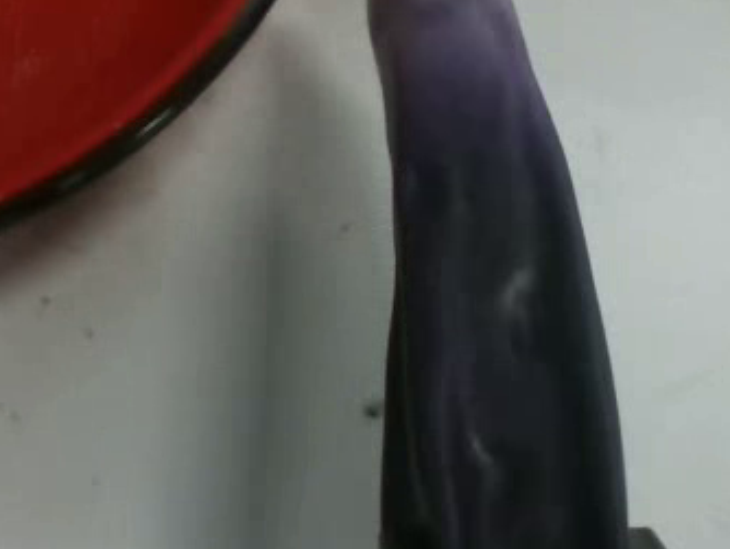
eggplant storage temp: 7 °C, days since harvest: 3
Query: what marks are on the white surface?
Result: small dark specks
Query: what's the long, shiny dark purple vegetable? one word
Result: eggplant
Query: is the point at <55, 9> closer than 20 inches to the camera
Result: yep
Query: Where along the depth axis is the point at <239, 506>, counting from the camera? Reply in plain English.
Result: In camera coordinates, the point at <239, 506> has a depth of 10.2 inches.
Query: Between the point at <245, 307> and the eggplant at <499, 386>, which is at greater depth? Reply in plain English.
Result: Comparing how far the point at <245, 307> and the eggplant at <499, 386> are from the camera, the farther is the point at <245, 307>.
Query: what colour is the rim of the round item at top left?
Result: black
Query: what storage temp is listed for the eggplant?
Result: 7 °C
